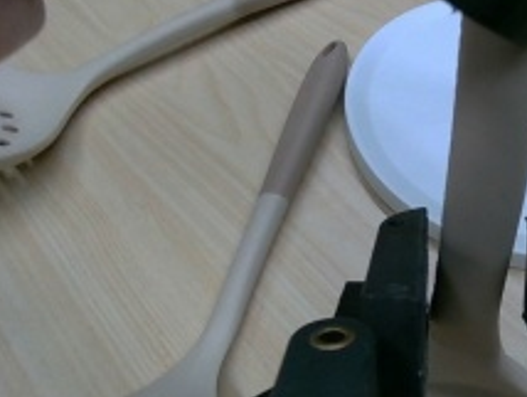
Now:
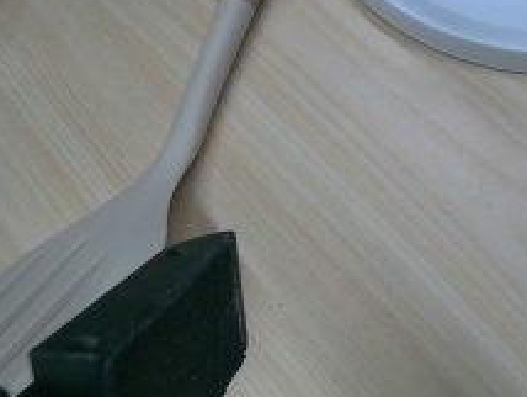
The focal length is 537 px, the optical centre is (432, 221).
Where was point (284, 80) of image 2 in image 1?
[312, 266]
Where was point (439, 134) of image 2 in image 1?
hidden
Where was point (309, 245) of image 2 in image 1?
out of view
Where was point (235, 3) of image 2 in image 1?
[274, 199]
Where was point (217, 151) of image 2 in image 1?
[251, 331]
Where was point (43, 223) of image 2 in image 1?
out of view
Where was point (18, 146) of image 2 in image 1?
[62, 320]
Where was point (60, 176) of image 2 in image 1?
[101, 351]
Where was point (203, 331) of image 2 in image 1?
on the gripper
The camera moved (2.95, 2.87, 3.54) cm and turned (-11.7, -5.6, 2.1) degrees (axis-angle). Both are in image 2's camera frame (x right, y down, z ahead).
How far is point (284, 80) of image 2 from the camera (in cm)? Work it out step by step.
Same point in image 1: (312, 266)
Lens distortion: small
With the camera's turn undone = (312, 266) rotated by (11.7, 5.6, -2.1) degrees = (366, 159)
Shift in x = 366 - 284 = 82 px
Pixels from centre = 366 - 432 = -66 px
Depth = (focal length * move right - pixels from centre * move ahead) / shift = (537 * 2.95 - (-66) * 3.54) / 82 = (1584.15 - (-233.64)) / 82 = 1817.79 / 82 = 22.2 cm
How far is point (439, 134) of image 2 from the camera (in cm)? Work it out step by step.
Same point in image 1: hidden, so can't triangulate
Depth by eye ≈ 21.0 cm
